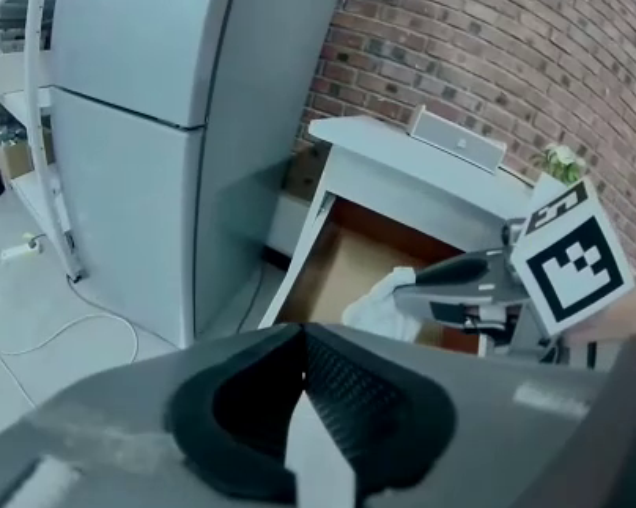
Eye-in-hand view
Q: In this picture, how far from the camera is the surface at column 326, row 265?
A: 432 mm.
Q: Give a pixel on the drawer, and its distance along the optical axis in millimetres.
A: column 342, row 266, 438 mm
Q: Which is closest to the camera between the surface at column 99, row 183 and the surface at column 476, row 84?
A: Pretty sure it's the surface at column 99, row 183.
